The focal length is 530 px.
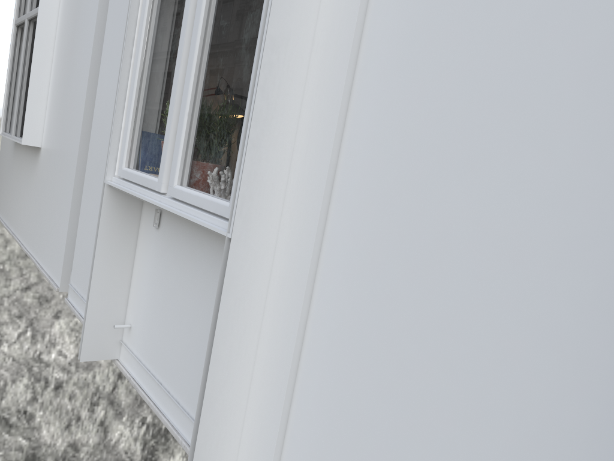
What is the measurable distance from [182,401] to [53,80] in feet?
9.51

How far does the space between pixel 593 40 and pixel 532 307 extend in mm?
458

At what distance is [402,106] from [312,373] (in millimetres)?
700

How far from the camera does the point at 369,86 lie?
1287mm

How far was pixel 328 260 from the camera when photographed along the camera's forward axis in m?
1.35

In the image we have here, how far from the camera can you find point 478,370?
39.3 inches

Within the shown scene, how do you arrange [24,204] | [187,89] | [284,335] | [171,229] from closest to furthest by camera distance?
[284,335] → [187,89] → [171,229] → [24,204]

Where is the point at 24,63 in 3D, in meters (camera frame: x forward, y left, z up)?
(4.25, 2.25, 1.31)

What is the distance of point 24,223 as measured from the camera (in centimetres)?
424

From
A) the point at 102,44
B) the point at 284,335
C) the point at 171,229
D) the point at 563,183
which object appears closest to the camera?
the point at 563,183

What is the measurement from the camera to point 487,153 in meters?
1.02

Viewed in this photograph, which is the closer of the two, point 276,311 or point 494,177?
point 494,177

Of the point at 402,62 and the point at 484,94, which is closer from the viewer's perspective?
the point at 484,94

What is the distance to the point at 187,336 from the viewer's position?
1.92 meters

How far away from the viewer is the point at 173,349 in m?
2.00

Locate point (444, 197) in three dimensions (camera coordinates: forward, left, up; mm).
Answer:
(1091, -281, 64)

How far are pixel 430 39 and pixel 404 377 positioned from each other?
28.7 inches

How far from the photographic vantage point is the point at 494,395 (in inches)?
38.2

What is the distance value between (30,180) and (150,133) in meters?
2.64

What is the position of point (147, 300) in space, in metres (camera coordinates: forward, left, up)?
(2.23, 0.67, -0.30)

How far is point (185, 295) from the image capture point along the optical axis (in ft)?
6.42

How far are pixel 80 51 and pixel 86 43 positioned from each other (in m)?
0.12

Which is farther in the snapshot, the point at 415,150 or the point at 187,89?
the point at 187,89
